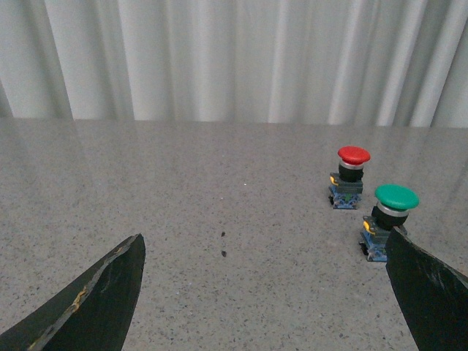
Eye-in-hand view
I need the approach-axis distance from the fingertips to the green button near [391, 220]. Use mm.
142

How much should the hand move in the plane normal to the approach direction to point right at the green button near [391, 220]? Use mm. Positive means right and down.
141, 102

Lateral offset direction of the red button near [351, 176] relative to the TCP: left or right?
right

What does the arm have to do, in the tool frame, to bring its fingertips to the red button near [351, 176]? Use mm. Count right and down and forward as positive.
138, 108, 238

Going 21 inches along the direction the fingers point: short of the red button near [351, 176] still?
No

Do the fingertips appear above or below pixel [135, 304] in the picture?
Above

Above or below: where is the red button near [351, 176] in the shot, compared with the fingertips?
Above

